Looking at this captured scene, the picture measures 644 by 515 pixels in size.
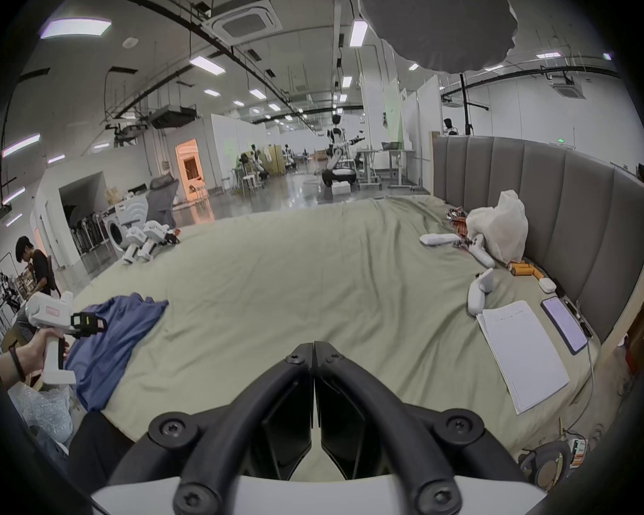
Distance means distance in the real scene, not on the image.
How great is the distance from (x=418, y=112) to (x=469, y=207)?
298.3 cm

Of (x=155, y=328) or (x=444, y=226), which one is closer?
(x=155, y=328)

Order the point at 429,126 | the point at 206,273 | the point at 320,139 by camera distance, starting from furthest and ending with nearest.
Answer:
the point at 320,139 → the point at 429,126 → the point at 206,273

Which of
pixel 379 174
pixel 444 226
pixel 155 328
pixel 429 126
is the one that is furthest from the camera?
pixel 379 174

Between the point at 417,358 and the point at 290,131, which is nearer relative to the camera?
the point at 417,358

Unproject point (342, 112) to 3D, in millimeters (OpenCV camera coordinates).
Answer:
(747, -5187, 5991)

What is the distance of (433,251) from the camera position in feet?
1.742

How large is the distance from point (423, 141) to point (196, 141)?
7.137 metres

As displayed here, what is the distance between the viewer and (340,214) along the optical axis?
2.986 ft

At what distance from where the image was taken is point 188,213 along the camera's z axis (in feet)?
14.623

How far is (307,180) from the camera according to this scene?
5240 millimetres

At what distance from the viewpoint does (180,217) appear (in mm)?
4235

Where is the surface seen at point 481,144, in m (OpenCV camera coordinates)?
(0.612, -0.432, 0.533)

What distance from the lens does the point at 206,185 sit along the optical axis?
20.353ft

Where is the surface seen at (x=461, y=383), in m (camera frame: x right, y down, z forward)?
(0.205, 0.184, 0.211)

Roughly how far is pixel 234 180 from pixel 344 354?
7317 mm

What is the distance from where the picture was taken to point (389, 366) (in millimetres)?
269

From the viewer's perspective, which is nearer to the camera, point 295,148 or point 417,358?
point 417,358

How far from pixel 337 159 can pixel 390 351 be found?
165.17 inches

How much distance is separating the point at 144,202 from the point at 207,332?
295.9 cm

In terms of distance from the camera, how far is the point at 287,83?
18.454ft

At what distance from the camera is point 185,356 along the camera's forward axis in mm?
303

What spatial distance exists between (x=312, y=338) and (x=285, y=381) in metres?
0.284
